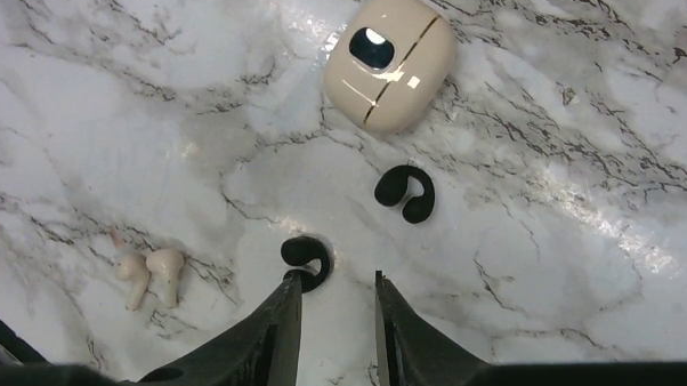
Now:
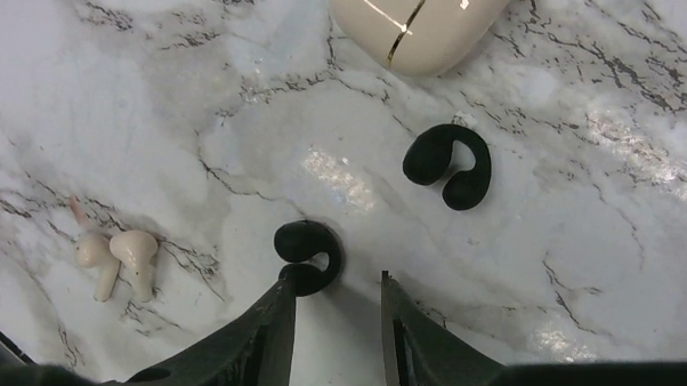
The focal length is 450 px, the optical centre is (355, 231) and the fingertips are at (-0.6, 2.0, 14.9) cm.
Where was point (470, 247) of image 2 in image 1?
[423, 251]
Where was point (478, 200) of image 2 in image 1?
[426, 216]
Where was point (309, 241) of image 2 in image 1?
[308, 251]
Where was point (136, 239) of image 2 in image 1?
[169, 255]
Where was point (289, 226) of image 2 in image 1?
[292, 240]
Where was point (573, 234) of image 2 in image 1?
[492, 239]
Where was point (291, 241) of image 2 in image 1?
[294, 250]
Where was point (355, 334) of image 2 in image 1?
[341, 322]
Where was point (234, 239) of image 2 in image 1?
[247, 254]
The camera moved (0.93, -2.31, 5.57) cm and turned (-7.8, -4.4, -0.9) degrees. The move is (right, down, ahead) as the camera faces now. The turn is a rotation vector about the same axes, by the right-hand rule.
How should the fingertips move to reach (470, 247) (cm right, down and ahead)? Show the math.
In image 1: (423, 251)
Lens distortion: small
Without the rotation = (423, 251) rotated by (7.8, 4.4, 0.9) degrees = (459, 191)
Parallax in y = 191 - 247 = -56 px
Pixels from centre = 191 - 231 = -40 px
Depth = (focal length * move down - pixels from centre * move ahead) / parallax = (450 * (-2.31) - (-40) * 5.57) / (-56) = (-1039.5 - (-222.8)) / (-56) = -816.7 / (-56) = 14.6 cm
Right of the camera = (x - centre x) * depth / focal length = (470 - 355) * 14.6 / 450 = 3.7 cm
Down from the camera = (y - centre y) * depth / focal length = (247 - 231) * 14.6 / 450 = 0.5 cm
From the fingertips = (right, down, depth) - fingertips = (3.7, 0.5, 14.6) - (-0.6, 2.0, 14.9) = (4.3, -1.5, -0.3) cm
Between the fingers? maybe
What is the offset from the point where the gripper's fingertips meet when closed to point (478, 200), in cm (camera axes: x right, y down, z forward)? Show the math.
In image 1: (426, 216)
Lens distortion: small
Without the rotation = (426, 216) rotated by (7.8, 4.4, 0.9) degrees = (464, 155)
Parallax in y = 155 - 200 = -45 px
Pixels from centre = 155 - 231 = -76 px
Depth = (focal length * move down - pixels from centre * move ahead) / parallax = (450 * (-2.31) - (-76) * 5.57) / (-45) = (-1039.5 - (-423.32)) / (-45) = -616.18 / (-45) = 13.7 cm
Right of the camera = (x - centre x) * depth / focal length = (478 - 355) * 13.7 / 450 = 3.7 cm
Down from the camera = (y - centre y) * depth / focal length = (200 - 231) * 13.7 / 450 = -0.9 cm
From the fingertips = (right, down, depth) - fingertips = (3.7, -0.9, 13.7) - (-0.6, 2.0, 14.9) = (4.3, -2.9, -1.2) cm
Between the fingers? no
